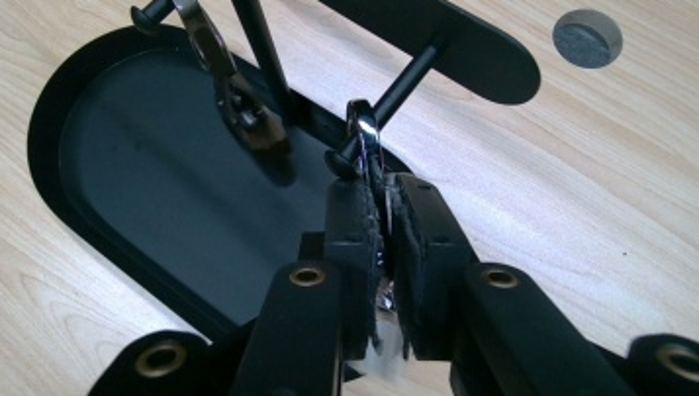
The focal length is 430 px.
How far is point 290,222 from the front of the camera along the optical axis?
28.8cm

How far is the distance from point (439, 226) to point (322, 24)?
11.12 inches

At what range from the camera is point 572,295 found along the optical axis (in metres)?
0.273

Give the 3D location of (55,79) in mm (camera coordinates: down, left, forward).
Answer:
(-83, 205, 291)

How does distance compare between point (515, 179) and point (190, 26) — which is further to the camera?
point (515, 179)

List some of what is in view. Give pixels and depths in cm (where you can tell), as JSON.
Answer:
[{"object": "metal keyring", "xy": [367, 153]}, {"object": "peg", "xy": [398, 95], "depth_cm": 10.2}, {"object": "black tray", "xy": [77, 87], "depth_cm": 30.8}]

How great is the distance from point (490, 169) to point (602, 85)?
10.6 cm

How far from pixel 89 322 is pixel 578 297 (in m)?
0.320

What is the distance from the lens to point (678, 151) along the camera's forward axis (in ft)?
0.962

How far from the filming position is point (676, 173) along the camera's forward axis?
29.0 cm

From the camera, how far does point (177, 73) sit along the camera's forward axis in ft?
1.038

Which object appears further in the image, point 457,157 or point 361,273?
point 457,157

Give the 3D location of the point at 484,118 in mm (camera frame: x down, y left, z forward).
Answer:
(-57, -96, 304)

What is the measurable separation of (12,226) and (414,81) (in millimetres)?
323

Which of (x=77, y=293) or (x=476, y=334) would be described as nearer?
(x=476, y=334)

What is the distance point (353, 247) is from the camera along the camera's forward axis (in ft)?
0.253

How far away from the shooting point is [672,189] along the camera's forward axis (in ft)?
0.942

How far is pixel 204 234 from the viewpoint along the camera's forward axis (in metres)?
0.288
